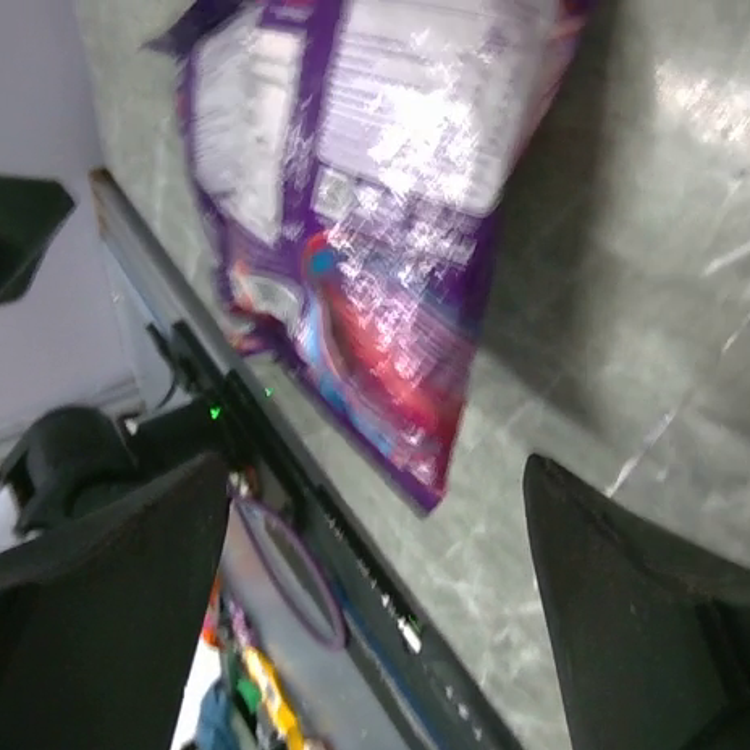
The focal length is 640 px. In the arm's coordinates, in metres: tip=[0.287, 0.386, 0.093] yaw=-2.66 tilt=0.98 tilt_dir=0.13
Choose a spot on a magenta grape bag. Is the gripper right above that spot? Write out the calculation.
Magenta grape bag: pixel (358, 130)
Going straight down, the gripper lands at: (585, 366)
Offset right in the image ~ -0.047 m
Offset up in the image ~ 0.063 m
Image right, in the arm's axes = (cos(yaw), sin(yaw)) = (cos(-2.66), sin(-2.66)) = (-0.886, -0.463)
Image up, in the arm's axes = (-sin(yaw), cos(yaw)) = (0.463, -0.886)
Move = offset right * image right + offset up * image up = -0.047 * (-0.886, -0.463) + 0.063 * (0.463, -0.886) = (0.071, -0.034) m
Goal = tip + move = (0.287, 0.386) + (0.071, -0.034) = (0.358, 0.352) m
Length of the move = sqrt(0.071**2 + (-0.034)**2) = 0.079 m
Lined up (within 0.02 m)? 0.079 >= 0.02, so no
